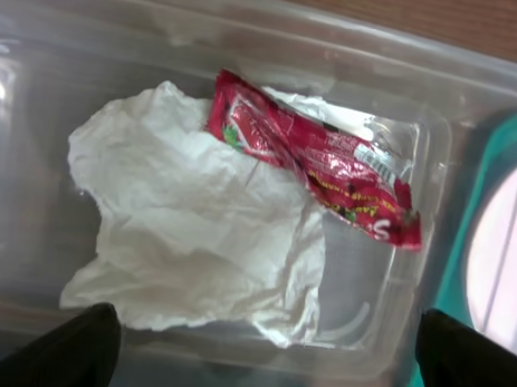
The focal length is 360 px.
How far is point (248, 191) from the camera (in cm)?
20.2
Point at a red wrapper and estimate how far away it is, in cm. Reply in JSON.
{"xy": [319, 161], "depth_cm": 20.6}
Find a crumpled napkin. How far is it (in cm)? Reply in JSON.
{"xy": [191, 228], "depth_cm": 19.7}
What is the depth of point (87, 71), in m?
0.212
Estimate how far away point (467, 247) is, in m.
0.235
